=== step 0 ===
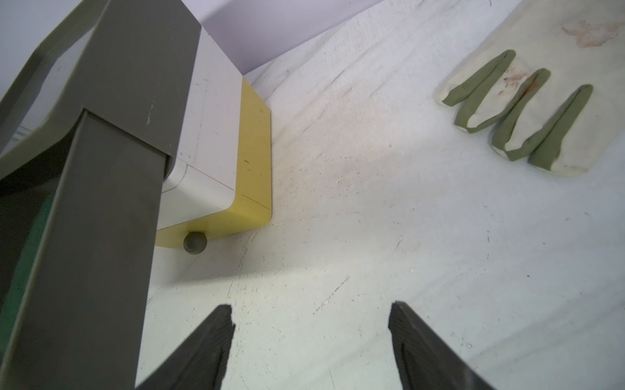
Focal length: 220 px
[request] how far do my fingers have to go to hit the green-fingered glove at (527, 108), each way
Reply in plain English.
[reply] In the end effector's own frame, reaching the green-fingered glove at (527, 108) takes a move of 205 millimeters to the right, 60 millimeters up and 155 millimeters forward.
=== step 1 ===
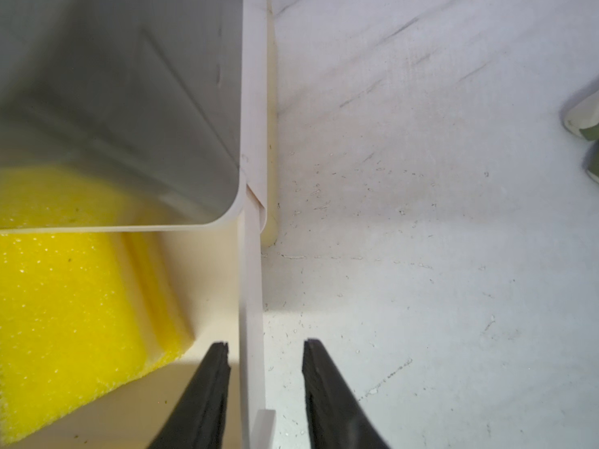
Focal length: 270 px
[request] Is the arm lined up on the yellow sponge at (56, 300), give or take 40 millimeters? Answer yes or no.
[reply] No.
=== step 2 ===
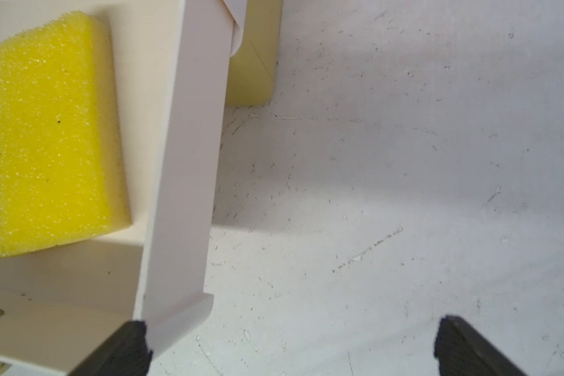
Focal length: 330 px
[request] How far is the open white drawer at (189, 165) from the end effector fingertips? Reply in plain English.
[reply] The straight-line distance between the gripper tips and the open white drawer at (189, 165) is 80 millimeters.
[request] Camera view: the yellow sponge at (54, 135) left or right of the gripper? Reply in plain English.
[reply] The yellow sponge at (54, 135) lies to the gripper's left.
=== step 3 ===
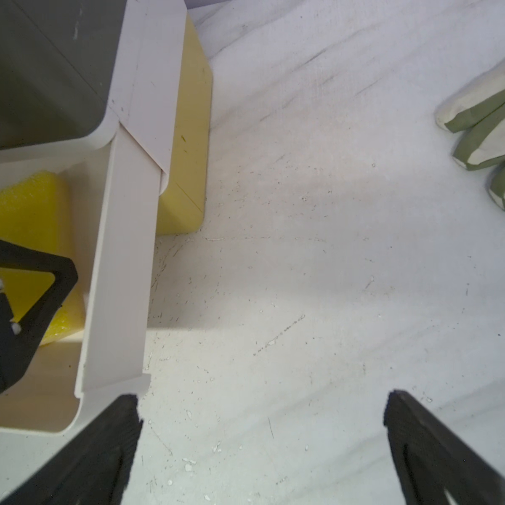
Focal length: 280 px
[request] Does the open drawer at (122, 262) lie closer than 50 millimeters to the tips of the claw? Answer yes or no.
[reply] No.
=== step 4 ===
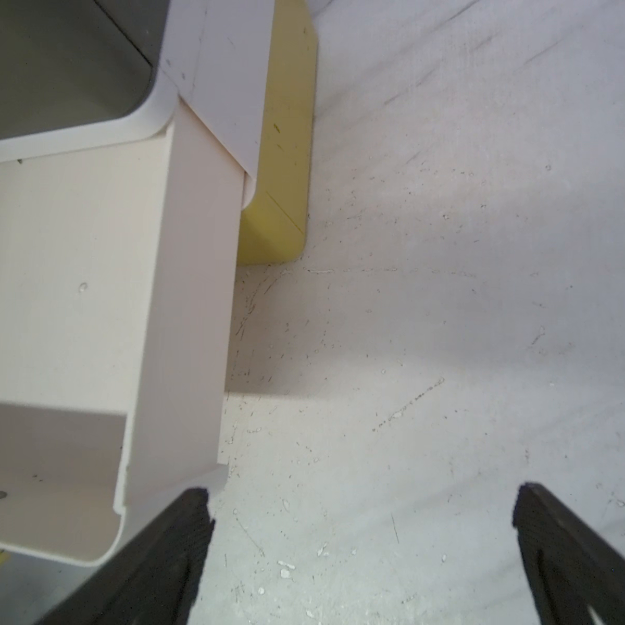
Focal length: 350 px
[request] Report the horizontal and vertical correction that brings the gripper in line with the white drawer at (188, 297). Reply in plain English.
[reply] To aim the arm at the white drawer at (188, 297), jog it 72 millimeters to the left and 25 millimeters up.
